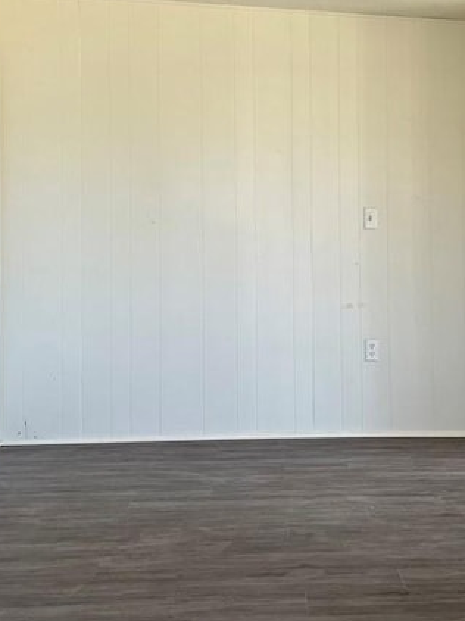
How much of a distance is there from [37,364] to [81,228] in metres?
0.82

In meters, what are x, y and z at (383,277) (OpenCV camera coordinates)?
(0.92, -0.21, 4.43)

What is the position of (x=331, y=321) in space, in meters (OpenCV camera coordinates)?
(0.61, 0.06, 4.45)

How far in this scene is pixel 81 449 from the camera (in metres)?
4.31

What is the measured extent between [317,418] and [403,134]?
181cm

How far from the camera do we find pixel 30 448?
14.3 ft

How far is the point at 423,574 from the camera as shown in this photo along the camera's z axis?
257 centimetres

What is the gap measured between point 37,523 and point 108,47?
261 centimetres

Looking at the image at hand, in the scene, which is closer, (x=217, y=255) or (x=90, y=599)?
(x=90, y=599)

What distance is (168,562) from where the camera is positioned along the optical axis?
9.03 ft

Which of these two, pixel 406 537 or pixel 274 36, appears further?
pixel 274 36

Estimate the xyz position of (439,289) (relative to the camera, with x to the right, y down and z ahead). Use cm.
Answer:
(127, -13, 444)

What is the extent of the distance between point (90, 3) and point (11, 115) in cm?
80

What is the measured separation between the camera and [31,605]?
2.47 metres

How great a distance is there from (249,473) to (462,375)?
5.08 ft

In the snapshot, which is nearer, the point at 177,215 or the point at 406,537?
the point at 406,537

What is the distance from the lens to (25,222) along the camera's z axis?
14.2ft

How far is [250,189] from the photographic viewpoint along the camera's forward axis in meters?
4.36

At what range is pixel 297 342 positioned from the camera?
4.45 m

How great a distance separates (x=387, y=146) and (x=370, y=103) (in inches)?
11.1

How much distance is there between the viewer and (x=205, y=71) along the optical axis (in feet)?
14.0
